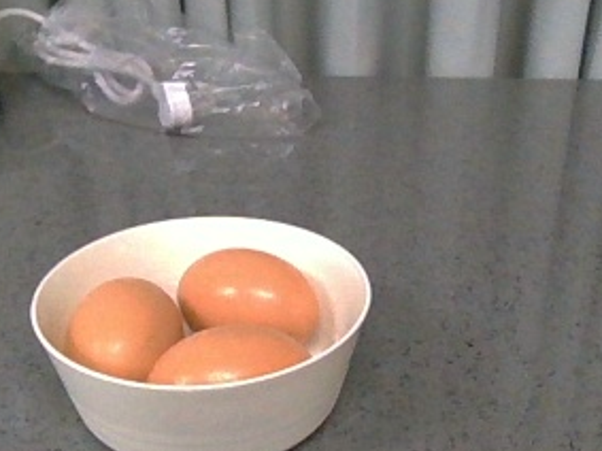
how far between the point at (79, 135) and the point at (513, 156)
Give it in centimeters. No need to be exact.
29 cm

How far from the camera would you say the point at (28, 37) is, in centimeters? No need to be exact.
69 cm

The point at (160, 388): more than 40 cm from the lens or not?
no

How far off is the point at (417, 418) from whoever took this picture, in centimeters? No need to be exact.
31 cm

